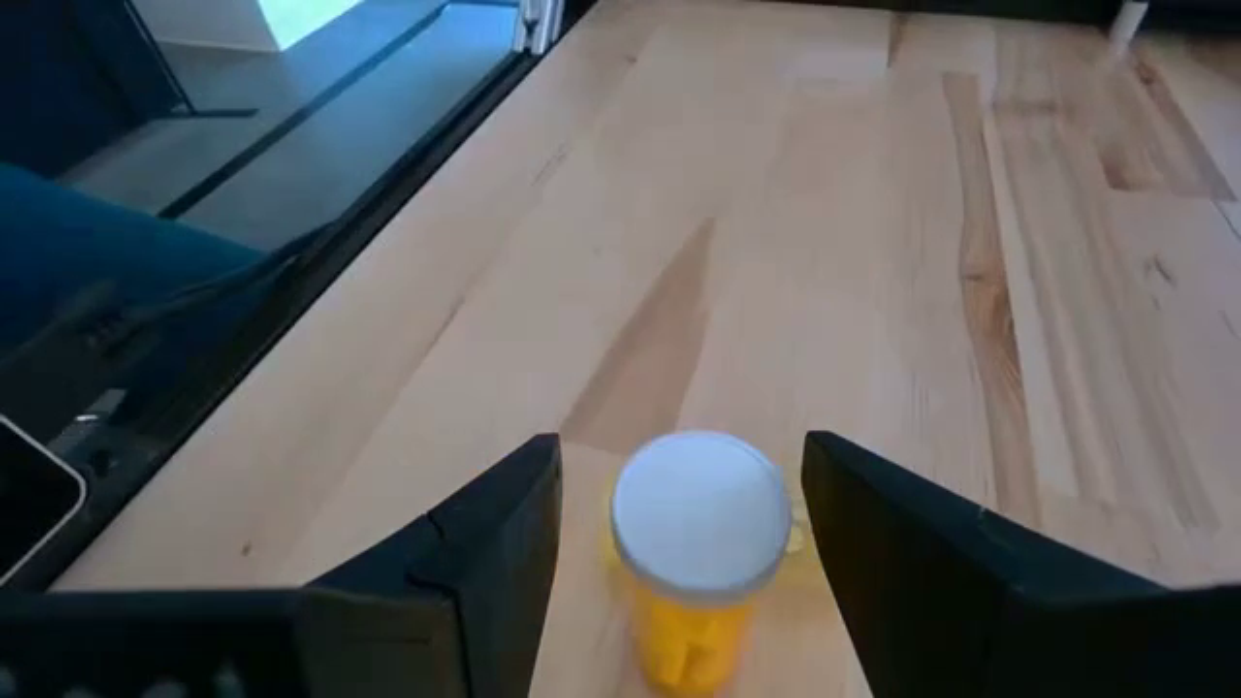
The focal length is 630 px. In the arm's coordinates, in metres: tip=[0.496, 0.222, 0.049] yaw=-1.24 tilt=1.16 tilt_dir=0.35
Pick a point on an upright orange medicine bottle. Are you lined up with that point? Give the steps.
Upright orange medicine bottle: at (695, 553)
Spot straight below the gripper: (693, 456)
Gap right in the image ≈ -0.001 m
Gap up in the image ≈ -0.023 m
Image right, in the arm's axes = (cos(yaw), sin(yaw)) = (cos(-1.24), sin(-1.24)) = (0.325, -0.946)
Image up, in the arm's axes = (-sin(yaw), cos(yaw)) = (0.946, 0.325)
Move = gap right · image right + gap up · image up = -0.001 · (0.325, -0.946) + (-0.023) · (0.946, 0.325) = (-0.022, -0.007) m
Goal = tip + move = (0.496, 0.222) + (-0.022, -0.007) = (0.474, 0.215) m
Distance to move = √((-0.022)² + (-0.007)²) = 0.023 m
Lined up (within 0.02 m)? 0.023 ≥ 0.02, so no
